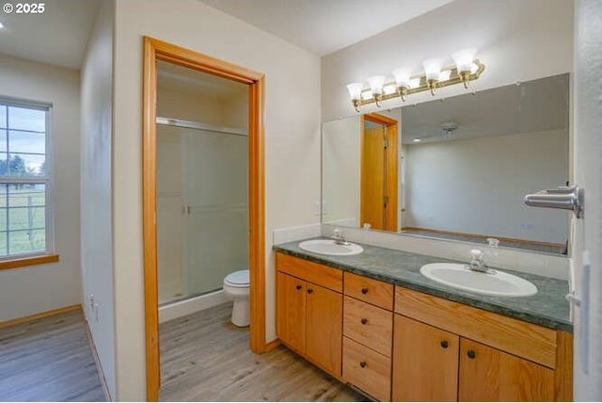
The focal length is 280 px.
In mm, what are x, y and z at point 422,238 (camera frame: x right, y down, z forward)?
(849, 259, 1937)

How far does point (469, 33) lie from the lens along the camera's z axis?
66.4 inches

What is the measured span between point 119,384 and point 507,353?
6.15 ft

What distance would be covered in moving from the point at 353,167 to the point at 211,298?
2.08m

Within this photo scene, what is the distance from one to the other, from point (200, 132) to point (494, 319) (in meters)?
3.11

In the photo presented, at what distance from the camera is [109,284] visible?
1576 millimetres

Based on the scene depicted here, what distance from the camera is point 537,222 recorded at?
1.53 metres

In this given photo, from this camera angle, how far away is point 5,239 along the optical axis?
262cm

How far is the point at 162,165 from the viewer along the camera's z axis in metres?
3.28

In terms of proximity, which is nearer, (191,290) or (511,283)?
(511,283)

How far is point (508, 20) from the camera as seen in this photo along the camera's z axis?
155cm

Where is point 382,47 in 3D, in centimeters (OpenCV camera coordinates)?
(62, -117, 211)

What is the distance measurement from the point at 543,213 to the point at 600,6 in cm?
153

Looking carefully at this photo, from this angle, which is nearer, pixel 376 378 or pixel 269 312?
pixel 376 378

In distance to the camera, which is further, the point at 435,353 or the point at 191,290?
the point at 191,290

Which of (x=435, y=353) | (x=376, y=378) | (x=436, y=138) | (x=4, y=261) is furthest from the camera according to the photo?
(x=4, y=261)

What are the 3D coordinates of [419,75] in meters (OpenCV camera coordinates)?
(0.81, -0.86, 1.91)

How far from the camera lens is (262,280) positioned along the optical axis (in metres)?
2.17

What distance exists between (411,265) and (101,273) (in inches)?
77.7

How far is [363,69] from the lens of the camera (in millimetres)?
2232

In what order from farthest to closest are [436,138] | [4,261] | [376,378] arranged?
[4,261]
[436,138]
[376,378]

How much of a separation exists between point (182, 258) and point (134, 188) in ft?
6.36

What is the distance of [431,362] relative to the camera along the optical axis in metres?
1.34
